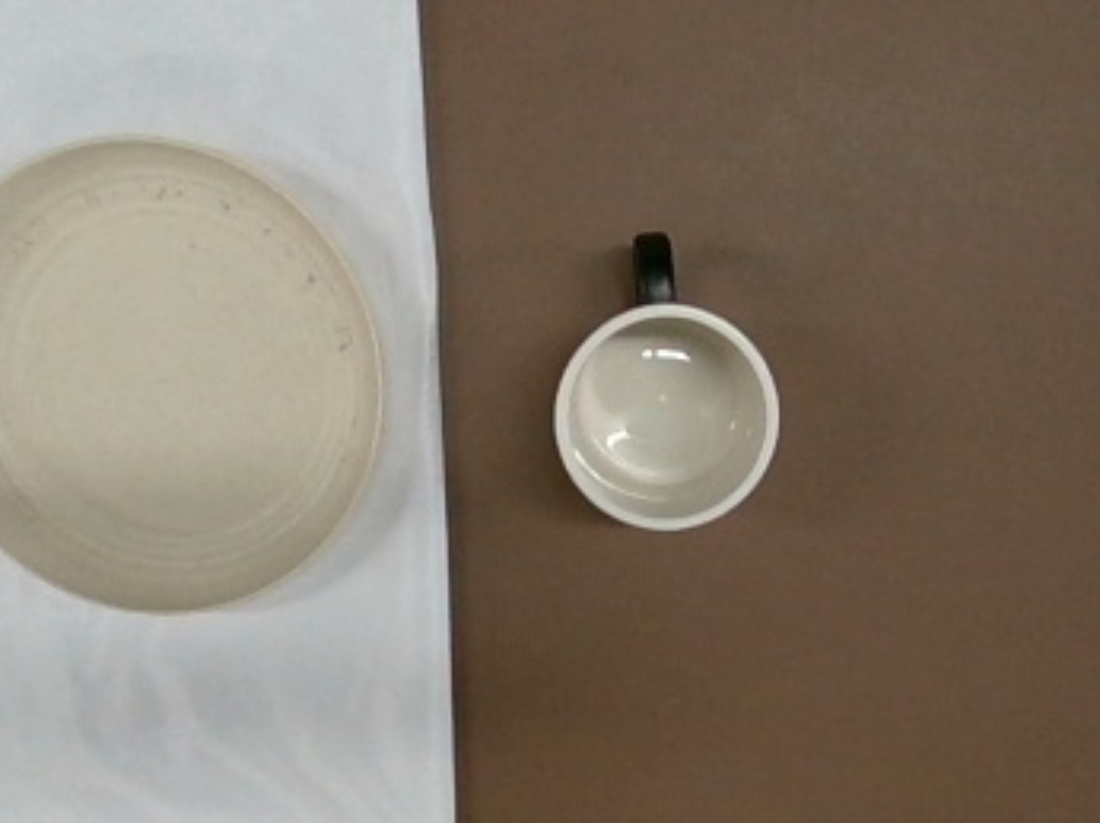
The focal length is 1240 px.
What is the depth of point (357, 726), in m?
0.637
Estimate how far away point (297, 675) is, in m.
0.632
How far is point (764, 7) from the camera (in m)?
0.563
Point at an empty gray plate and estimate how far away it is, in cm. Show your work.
Position in the image: (154, 370)
Endpoints: (149, 141), (149, 611)
Apparent size = 611 − 141 = 470 px
True size ≈ 22.5 cm
Depth = focal length × true size ÷ apparent size = 1240 × 22.5 ÷ 470 = 59.4 cm
